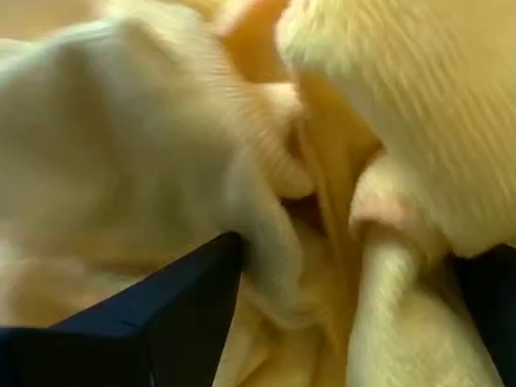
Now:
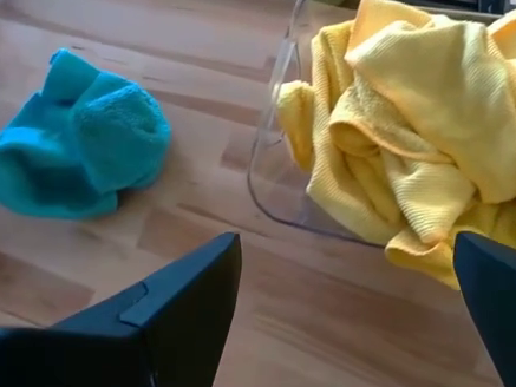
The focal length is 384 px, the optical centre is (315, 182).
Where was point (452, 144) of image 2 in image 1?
hidden
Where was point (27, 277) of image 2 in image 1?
out of view
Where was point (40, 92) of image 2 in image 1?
out of view
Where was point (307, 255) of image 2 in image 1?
hidden
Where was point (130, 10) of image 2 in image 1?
out of view
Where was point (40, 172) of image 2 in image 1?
out of view
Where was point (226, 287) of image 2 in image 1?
on the gripper
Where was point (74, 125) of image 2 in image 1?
out of view
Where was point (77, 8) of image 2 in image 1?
out of view
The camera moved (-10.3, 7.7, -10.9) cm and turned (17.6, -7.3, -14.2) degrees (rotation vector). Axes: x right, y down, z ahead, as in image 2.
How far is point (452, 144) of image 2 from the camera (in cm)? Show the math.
Same point in image 1: hidden, so can't triangulate
Estimated depth ~ 21.6 cm
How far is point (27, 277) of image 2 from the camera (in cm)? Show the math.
Same point in image 1: out of view, so can't triangulate
Estimated depth ~ 33.6 cm
